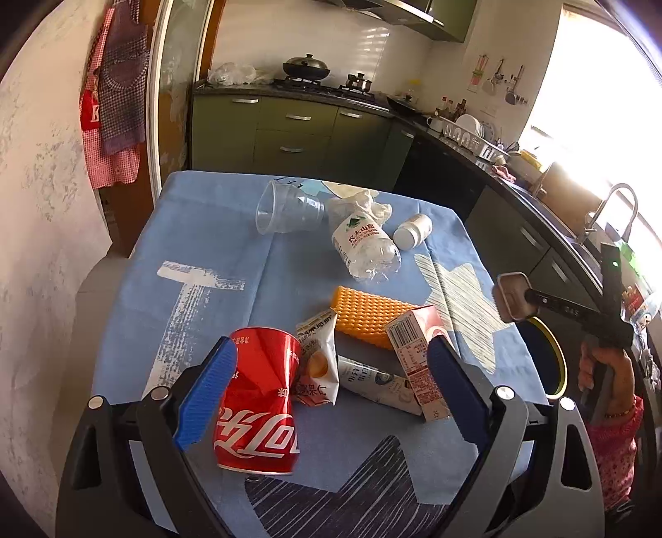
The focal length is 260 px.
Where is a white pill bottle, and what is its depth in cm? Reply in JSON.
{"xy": [411, 232], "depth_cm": 38.9}
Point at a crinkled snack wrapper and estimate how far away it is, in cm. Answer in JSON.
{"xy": [316, 363], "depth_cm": 19.8}
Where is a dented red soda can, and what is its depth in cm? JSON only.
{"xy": [258, 404], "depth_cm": 14.4}
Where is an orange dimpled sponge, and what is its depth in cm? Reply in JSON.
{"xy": [365, 317], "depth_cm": 27.0}
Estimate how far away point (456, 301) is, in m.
0.361
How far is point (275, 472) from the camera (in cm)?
12.0
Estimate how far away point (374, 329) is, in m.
0.267
